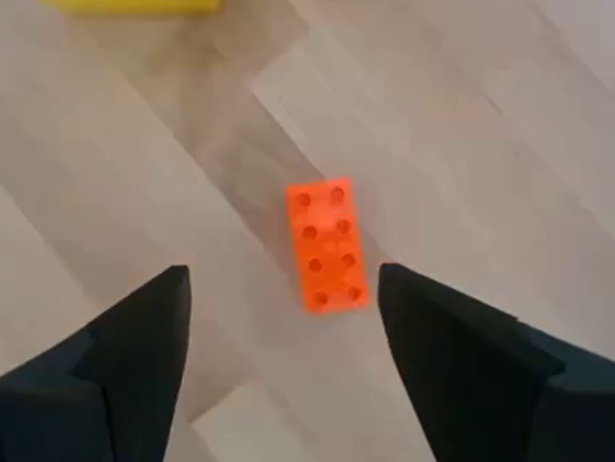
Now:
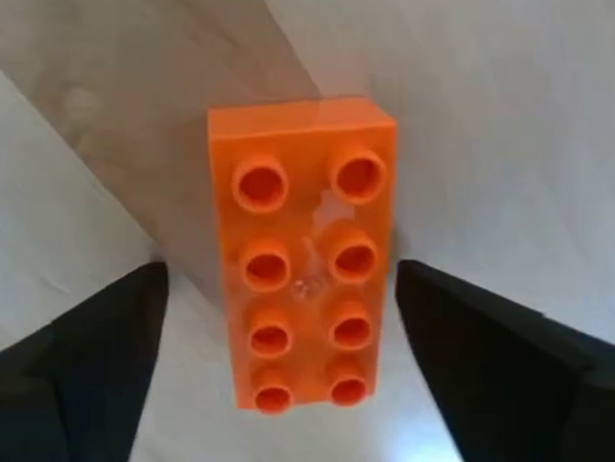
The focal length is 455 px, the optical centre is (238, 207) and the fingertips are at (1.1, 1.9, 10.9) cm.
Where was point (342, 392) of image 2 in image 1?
[353, 292]
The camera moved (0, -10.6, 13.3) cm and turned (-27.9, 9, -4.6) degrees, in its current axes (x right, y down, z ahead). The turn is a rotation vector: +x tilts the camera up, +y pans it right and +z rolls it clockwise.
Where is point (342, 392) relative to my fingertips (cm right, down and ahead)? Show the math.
In image 1: (353, 292)
Lens distortion: small
Corrected for the turn = (353, 292) rotated by (27.9, -9, 4.6) degrees = (282, 72)
Disparity in y = 72 − 392 = -320 px
Pixels from centre = 72 − 207 = -135 px
Depth = (focal length × move down − pixels from centre × move ahead) ÷ disparity = (455 × (-10.6) − (-135) × 13.3) ÷ (-320) = (-4823 − (-1795.5)) ÷ (-320) = -3027.5 ÷ (-320) = 9.5 cm
Right of the camera = (x − centre x) × depth ÷ focal length = (342 − 238) × 9.5 ÷ 455 = 2.2 cm
Down from the camera = (y − centre y) × depth ÷ focal length = (392 − 207) × 9.5 ÷ 455 = 3.9 cm
Offset = (right, down, depth) − fingertips = (2.2, 3.9, 9.5) − (1.1, 1.9, 10.9) = (1.1, 2.0, -1.4) cm
Is that point where the fingertips would close? maybe
